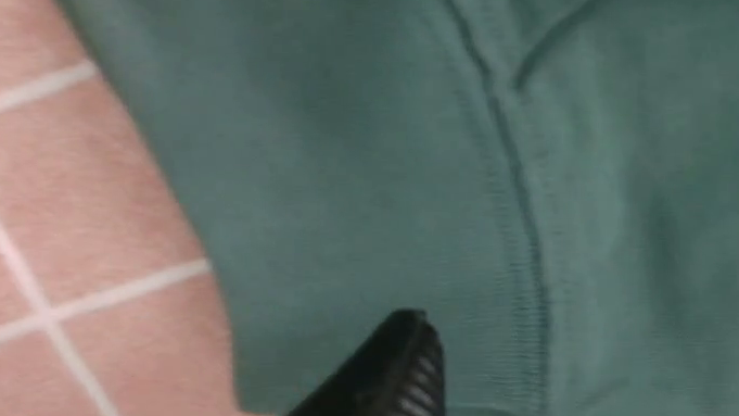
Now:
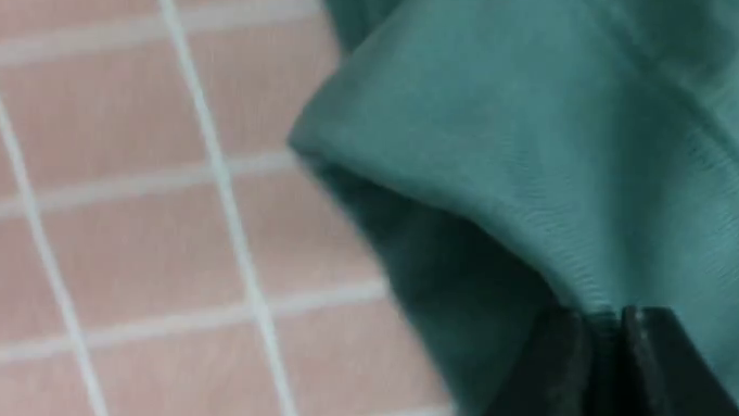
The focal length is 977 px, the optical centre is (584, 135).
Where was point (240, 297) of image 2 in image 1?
out of view
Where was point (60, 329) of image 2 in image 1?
out of view
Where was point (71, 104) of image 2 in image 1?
out of view
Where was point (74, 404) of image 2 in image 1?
out of view
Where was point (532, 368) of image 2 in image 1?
on the gripper
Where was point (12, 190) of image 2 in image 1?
out of view
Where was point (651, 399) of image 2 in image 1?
on the gripper
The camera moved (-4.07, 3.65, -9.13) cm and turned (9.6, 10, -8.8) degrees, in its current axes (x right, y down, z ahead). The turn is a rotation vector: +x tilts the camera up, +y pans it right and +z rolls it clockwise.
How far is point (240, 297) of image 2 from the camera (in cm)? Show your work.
Same point in image 1: out of view, so can't triangulate
Depth ~ 25.1 cm
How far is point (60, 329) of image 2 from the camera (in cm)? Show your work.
Same point in image 1: out of view, so can't triangulate
Depth ~ 25.0 cm
